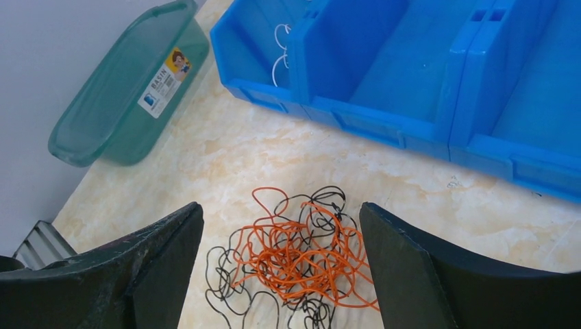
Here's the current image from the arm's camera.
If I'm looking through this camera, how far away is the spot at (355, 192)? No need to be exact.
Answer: 30 cm
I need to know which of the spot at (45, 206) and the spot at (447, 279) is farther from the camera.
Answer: the spot at (45, 206)
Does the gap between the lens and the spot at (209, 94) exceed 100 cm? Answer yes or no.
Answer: no
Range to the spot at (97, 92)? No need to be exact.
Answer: 62 cm
